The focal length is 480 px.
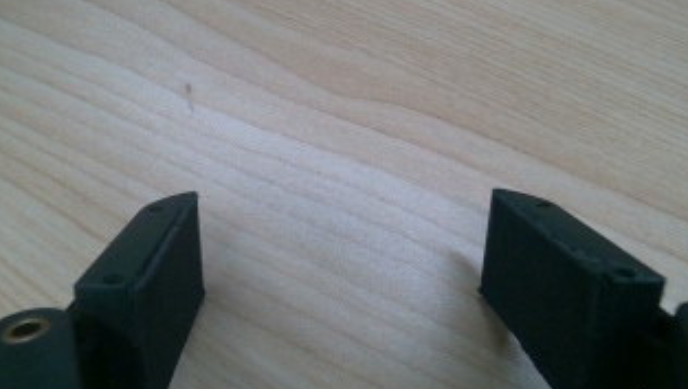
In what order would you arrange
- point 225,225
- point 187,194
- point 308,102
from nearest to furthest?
1. point 187,194
2. point 225,225
3. point 308,102

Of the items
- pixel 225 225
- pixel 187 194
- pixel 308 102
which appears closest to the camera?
pixel 187 194

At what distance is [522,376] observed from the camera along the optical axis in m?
0.101

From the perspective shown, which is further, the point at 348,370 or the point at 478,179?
the point at 478,179

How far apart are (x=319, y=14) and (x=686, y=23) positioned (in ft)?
0.381

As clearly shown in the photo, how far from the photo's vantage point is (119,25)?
0.143 metres

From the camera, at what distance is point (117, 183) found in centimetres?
11.6

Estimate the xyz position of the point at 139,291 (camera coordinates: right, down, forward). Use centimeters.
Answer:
(-2.6, 1.2, 6.0)

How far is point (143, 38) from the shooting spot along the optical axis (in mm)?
141

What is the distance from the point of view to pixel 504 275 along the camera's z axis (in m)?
0.086

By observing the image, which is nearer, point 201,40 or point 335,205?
point 335,205

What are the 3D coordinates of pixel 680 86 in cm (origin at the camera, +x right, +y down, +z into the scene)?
(9.7, -3.1, 14.5)

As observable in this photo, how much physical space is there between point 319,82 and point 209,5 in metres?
0.048

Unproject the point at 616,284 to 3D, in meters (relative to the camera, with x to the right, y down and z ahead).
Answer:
(0.034, 0.011, 0.063)

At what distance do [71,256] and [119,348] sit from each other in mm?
58

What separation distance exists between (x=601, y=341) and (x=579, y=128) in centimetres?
8.4

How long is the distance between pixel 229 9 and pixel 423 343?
0.378 ft

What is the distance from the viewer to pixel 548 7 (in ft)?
0.521

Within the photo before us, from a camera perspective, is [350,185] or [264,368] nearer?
[264,368]

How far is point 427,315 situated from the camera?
0.349 ft

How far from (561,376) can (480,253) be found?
0.044 metres

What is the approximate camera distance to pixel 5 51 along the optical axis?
5.31 inches

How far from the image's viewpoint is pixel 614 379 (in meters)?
0.068
